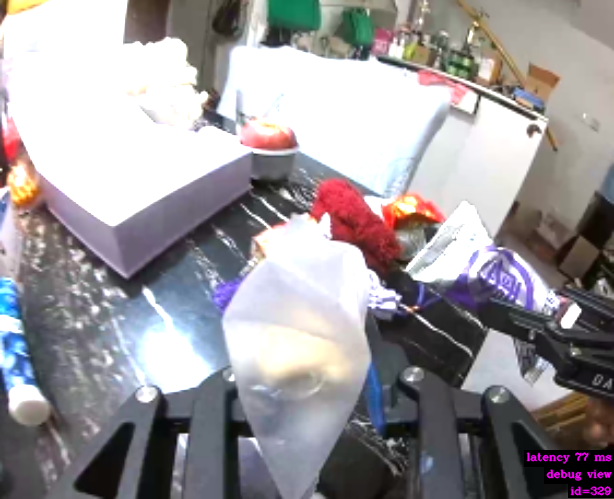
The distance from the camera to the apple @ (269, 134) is 0.365 m.
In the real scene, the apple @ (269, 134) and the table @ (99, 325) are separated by 0.304 m, point to point.
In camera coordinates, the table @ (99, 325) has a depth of 0.188 m.
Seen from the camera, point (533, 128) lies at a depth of 1.050 m.
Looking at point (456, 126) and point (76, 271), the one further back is point (456, 126).
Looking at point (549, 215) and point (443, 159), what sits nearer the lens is point (443, 159).
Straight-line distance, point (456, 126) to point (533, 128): 0.445 m.
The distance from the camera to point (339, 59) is 2.179 m.
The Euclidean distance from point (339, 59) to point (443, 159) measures 1.470 m.
